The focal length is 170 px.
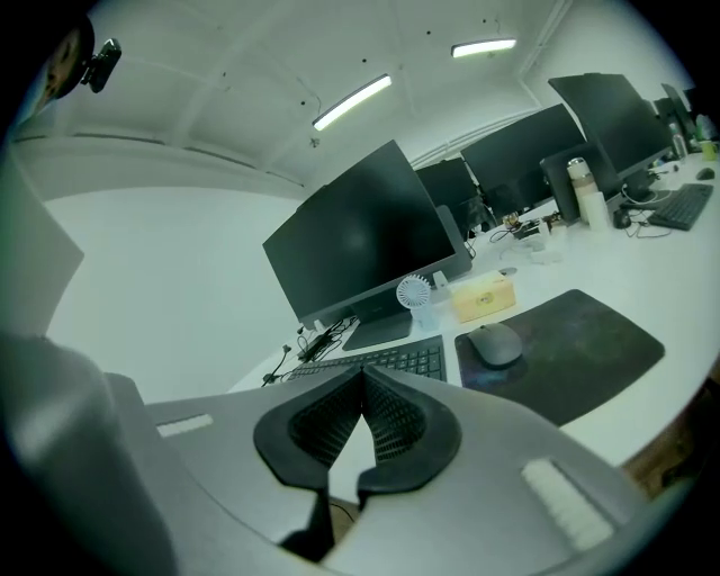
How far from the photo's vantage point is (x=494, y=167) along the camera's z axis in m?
0.54

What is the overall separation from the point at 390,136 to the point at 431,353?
3.68 m

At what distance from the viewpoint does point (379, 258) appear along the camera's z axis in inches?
16.16

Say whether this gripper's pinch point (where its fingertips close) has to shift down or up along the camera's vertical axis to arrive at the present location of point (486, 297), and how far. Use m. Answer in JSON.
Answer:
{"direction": "up", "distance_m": 0.027}

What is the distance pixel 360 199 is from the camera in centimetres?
38.9

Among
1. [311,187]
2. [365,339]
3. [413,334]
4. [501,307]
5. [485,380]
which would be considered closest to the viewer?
[485,380]

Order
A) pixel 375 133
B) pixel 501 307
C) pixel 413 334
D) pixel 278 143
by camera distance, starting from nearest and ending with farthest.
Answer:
pixel 501 307 → pixel 413 334 → pixel 278 143 → pixel 375 133

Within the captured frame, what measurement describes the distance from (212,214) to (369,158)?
1.99 m

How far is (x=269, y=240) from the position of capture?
542mm

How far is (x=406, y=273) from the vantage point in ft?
1.29

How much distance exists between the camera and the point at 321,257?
0.47 m

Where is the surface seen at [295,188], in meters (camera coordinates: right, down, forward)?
(-1.377, -1.981, 3.105)

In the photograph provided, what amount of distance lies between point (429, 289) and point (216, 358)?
1525 millimetres

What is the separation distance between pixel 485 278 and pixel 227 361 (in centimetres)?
163.9

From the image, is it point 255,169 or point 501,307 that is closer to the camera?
point 501,307

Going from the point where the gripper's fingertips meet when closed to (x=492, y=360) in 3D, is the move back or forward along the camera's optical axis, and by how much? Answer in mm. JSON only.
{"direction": "forward", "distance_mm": 70}

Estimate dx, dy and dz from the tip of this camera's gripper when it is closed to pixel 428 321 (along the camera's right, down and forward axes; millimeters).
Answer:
(151, 28, 246)

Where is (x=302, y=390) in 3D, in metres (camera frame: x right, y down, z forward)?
(-0.028, 0.049, 0.069)

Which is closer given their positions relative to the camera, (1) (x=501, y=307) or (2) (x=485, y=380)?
(2) (x=485, y=380)

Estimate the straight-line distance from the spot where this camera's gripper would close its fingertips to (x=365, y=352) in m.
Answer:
0.33

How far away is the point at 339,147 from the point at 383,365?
398.7 cm

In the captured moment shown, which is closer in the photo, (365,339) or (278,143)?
(365,339)

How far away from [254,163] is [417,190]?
11.166 ft

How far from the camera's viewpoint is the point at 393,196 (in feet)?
1.18

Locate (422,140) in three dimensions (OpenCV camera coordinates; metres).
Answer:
(1.075, -2.567, 2.387)

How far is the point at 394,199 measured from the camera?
0.36 meters

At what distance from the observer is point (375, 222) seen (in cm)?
39.1
